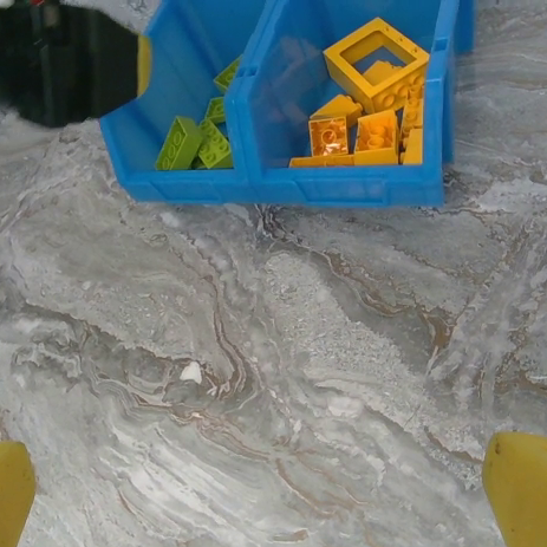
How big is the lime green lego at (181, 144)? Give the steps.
Actual size ≈ 5.0 cm
Edges: (171, 169), (192, 121)
Size in pixels = √((192 − 171)² + (169 − 121)²) = 52 px
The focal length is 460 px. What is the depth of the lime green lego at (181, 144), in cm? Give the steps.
Depth = focal length × actual size ÷ size in pixels = 460 × 5.0 ÷ 52 = 44.2 cm
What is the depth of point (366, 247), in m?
0.382
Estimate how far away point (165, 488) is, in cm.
35.2
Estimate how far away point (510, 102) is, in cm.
39.3
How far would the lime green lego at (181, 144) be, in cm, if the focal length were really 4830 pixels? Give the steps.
Depth = focal length × actual size ÷ size in pixels = 4830 × 5.0 ÷ 52 = 464.4 cm
